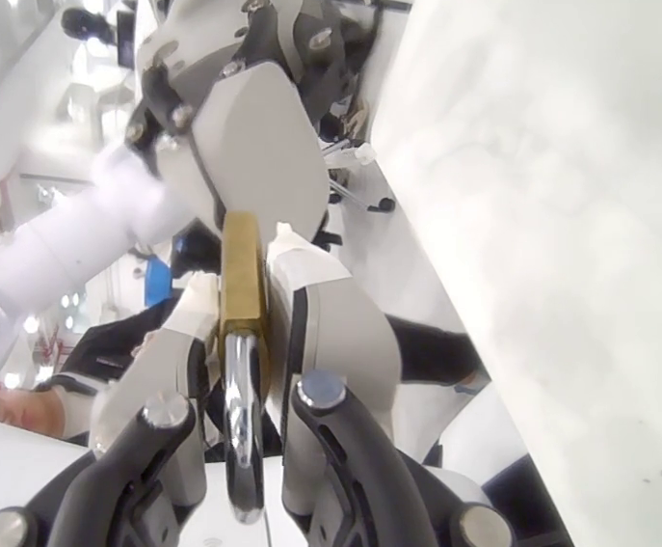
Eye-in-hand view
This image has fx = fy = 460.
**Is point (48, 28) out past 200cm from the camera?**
Yes.

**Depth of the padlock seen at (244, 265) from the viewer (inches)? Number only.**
4.2

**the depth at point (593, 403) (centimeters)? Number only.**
25.9

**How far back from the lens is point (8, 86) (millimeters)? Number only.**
4439

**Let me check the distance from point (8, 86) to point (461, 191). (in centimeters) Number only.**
567.0

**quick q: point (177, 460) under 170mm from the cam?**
Yes.

